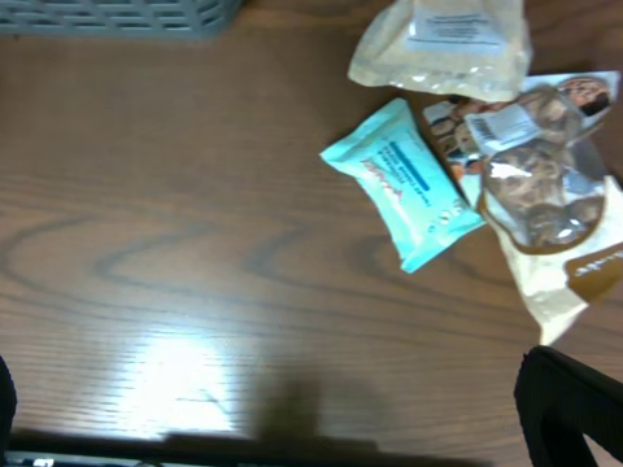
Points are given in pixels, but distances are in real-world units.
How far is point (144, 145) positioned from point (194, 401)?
0.24 meters

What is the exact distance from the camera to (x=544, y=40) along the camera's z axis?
1.300 feet

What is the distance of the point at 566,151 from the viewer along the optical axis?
35.2 centimetres

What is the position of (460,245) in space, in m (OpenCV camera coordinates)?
(0.131, 0.011, 0.391)

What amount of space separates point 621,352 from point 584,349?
32mm

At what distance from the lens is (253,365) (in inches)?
14.82

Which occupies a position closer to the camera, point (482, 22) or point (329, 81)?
point (482, 22)

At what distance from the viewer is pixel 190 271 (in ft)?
1.22

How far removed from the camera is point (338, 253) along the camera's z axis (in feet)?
1.25

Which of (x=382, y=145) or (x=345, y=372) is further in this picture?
(x=345, y=372)

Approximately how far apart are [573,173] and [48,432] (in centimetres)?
50.0

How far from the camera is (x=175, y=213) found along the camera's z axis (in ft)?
1.21

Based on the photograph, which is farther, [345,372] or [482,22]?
[345,372]

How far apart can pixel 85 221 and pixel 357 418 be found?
304mm

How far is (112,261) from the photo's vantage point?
364 millimetres

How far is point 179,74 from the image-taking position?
36.8 cm

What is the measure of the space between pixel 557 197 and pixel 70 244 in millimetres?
413

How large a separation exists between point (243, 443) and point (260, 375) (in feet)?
0.21

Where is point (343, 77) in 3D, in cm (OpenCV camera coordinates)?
(2.7, -14.0, 38.1)

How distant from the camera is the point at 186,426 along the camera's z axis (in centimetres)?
37.2

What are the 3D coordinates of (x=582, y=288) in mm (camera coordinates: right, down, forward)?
(205, 42, 343)
